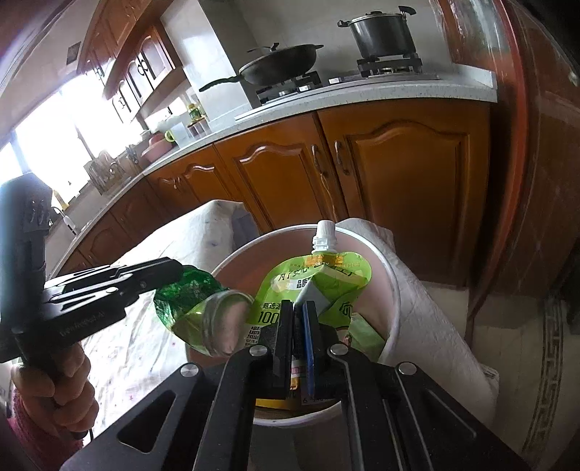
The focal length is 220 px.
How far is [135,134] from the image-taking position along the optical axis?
157.0cm

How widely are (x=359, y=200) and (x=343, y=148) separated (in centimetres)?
18.4

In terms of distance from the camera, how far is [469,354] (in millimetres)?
257

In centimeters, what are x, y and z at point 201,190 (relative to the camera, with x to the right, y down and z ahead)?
(-48.1, -30.4, 105.5)

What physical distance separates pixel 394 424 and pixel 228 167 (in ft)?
3.039

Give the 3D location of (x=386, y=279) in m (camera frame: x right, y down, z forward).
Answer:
(0.075, 0.025, 0.171)

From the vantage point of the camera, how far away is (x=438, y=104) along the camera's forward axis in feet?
1.124

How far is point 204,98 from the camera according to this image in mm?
952

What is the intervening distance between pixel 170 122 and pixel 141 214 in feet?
2.970

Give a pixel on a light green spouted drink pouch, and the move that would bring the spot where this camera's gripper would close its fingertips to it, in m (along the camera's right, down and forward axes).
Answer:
[319, 275], offset (0.014, -0.021, 0.003)

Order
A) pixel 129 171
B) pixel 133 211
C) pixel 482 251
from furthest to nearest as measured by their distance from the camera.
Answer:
pixel 129 171 > pixel 133 211 > pixel 482 251

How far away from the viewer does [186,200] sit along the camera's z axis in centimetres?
119.5

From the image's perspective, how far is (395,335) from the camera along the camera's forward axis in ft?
0.421

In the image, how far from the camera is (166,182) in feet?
3.832

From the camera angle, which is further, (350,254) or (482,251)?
(482,251)

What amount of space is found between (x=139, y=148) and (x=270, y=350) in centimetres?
218.7

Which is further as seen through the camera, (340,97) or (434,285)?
(434,285)

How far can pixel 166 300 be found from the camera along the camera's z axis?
14.3cm
